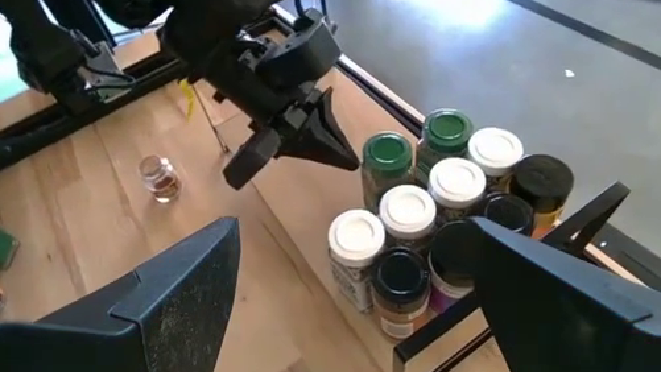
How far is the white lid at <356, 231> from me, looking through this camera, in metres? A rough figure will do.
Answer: It's 0.34 metres away.
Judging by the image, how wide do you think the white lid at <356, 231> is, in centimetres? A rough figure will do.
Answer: Around 4 centimetres, I'd say.
